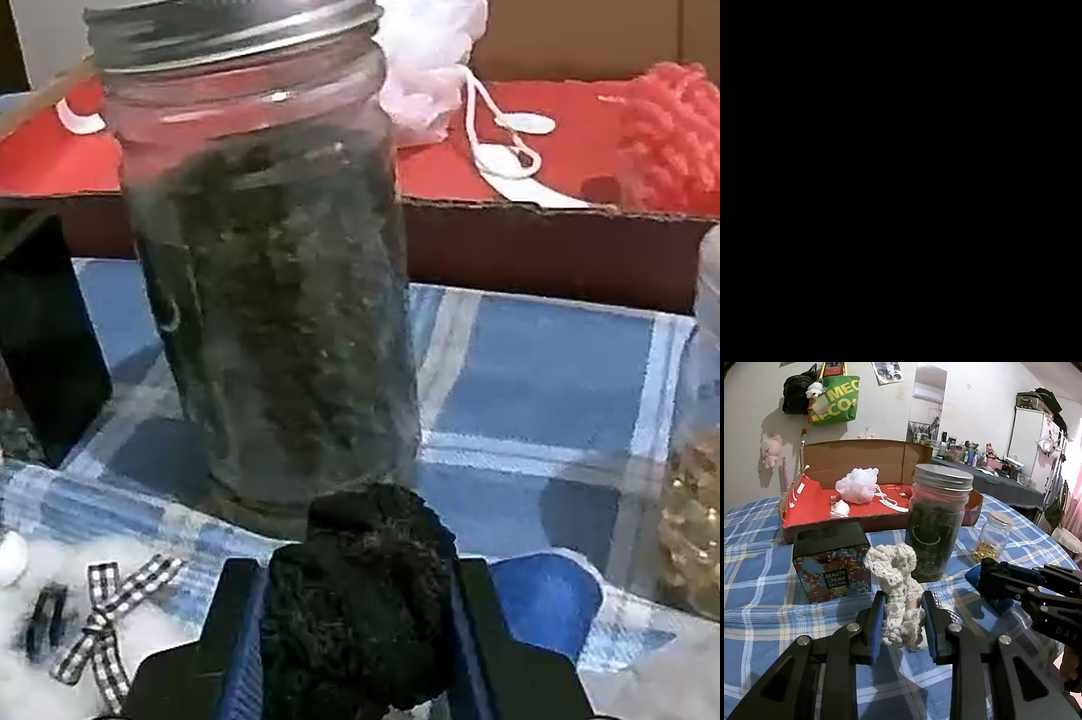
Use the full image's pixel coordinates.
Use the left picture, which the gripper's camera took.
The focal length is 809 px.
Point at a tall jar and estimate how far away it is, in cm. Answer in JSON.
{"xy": [263, 237], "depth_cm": 14.6}
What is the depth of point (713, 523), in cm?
14.7
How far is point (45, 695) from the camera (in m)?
0.147
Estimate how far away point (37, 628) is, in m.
0.164
